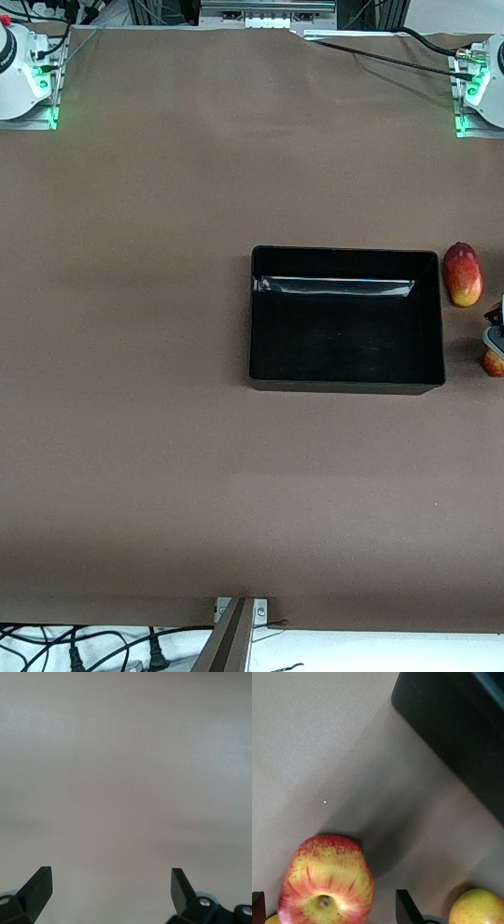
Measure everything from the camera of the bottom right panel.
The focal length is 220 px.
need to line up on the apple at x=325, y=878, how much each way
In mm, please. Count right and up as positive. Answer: [-2, 23]
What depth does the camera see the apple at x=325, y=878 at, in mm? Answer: 138
